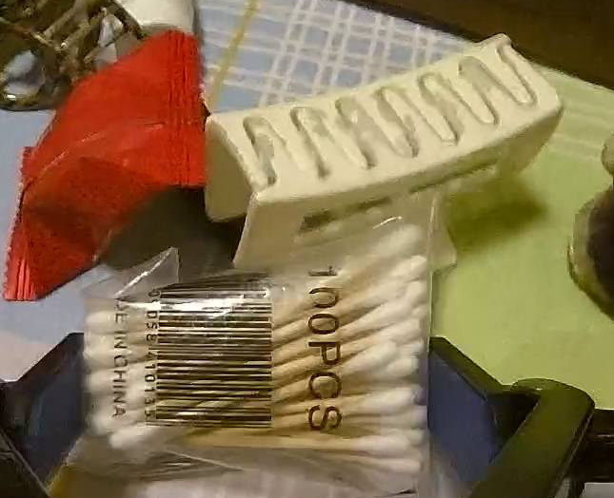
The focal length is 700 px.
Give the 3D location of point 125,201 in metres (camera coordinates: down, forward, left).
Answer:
(-0.010, 0.150, 0.039)

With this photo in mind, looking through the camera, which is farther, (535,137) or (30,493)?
(535,137)

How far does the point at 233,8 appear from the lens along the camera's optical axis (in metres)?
0.239

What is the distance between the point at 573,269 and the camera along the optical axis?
189mm

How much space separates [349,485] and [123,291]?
65 mm

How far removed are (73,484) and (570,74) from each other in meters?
0.204

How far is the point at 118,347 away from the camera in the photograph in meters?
0.139

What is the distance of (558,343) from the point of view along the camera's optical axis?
17.9 cm

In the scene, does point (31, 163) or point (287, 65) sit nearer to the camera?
point (31, 163)

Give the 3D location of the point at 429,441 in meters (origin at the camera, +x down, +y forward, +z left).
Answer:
(0.040, 0.143, -0.026)

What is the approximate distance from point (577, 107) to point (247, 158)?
13.6 cm

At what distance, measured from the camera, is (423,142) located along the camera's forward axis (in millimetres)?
157

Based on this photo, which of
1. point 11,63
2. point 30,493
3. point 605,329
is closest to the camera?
point 30,493

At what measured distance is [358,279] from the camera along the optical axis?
14.5cm

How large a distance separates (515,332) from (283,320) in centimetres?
7.1

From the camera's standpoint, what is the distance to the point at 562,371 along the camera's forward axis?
175mm

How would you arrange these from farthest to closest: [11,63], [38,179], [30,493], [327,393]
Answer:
[11,63] → [38,179] → [327,393] → [30,493]

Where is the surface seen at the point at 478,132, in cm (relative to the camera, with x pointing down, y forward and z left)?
(-2.6, 15.9, -4.0)

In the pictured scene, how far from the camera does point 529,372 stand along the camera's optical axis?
0.572 ft

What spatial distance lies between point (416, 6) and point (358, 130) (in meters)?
0.102

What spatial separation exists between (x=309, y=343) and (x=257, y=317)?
12mm

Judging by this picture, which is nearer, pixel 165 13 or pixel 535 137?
pixel 535 137

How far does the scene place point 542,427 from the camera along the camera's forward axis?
0.282ft
